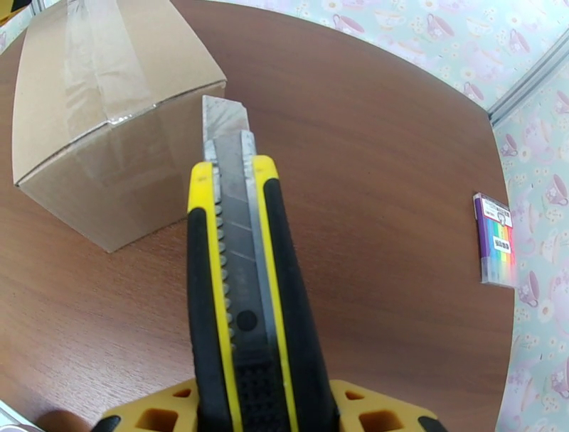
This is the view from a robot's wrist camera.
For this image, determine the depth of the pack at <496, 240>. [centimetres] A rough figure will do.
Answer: Relative to the camera, the pack at <496, 240> sits at a depth of 35 cm.
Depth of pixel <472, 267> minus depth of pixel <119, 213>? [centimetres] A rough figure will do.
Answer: Measured from the camera, pixel <472, 267> sits behind pixel <119, 213> by 14 cm.
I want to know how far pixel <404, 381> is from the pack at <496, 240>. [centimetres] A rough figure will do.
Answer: The straight-line distance between pixel <404, 381> and the pack at <496, 240> is 25 cm.
